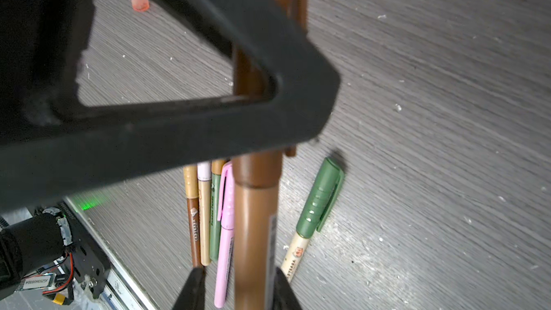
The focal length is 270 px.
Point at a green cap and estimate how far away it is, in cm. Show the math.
Pixel: (329, 178)
Endpoints: (305, 238), (336, 163)
Size in pixels = √((336 − 305)² + (238 − 163)²) = 81 px
Physical size ≈ 5.9 cm
Distance from the camera = focal length × physical size / size in pixels = 270 × 5.9 / 81 = 19.7 cm
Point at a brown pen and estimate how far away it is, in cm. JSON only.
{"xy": [194, 226], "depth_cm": 26.0}
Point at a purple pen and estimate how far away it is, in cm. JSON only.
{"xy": [223, 251], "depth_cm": 24.5}
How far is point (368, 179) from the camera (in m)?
0.186
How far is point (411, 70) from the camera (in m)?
0.167
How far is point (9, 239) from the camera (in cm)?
32.7
